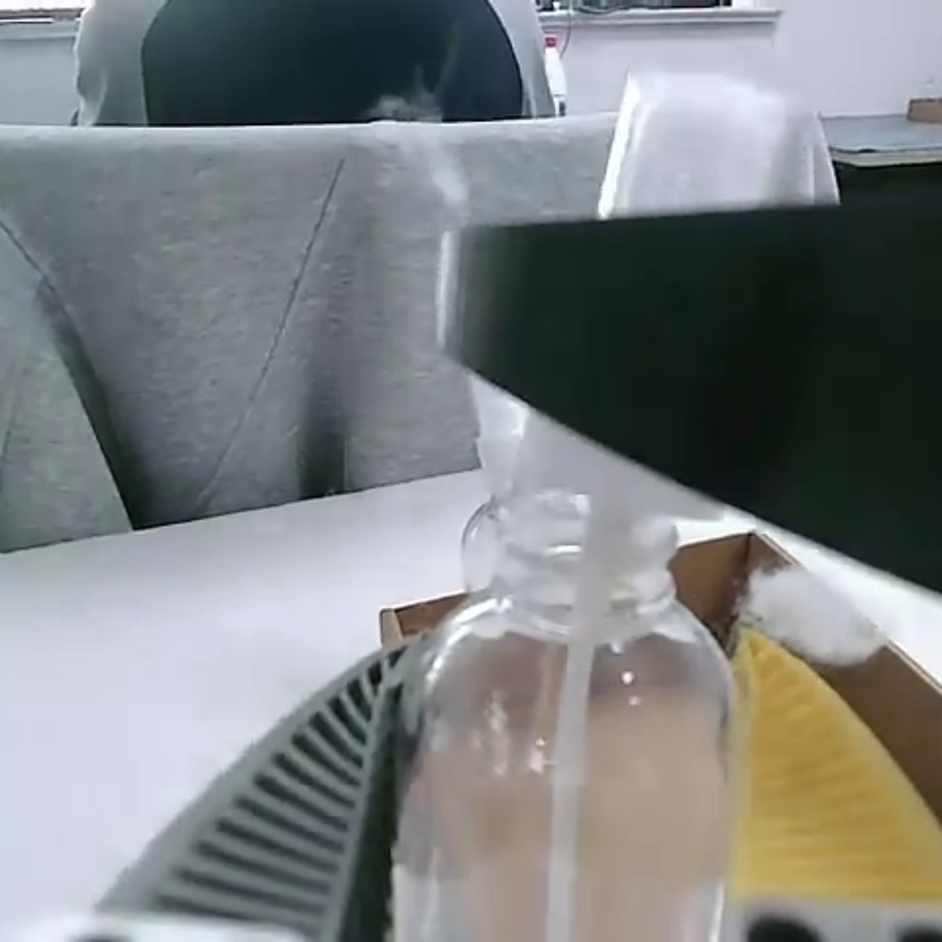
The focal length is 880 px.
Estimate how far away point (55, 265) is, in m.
0.43
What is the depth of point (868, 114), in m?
2.16
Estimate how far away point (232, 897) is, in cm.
7.6
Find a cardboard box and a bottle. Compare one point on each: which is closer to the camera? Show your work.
Cardboard box: pixel (925, 108), depth ~ 205.0 cm
Bottle: pixel (489, 717), depth ~ 10.4 cm
Depths: 10.4 < 205.0
Closer to the camera: bottle
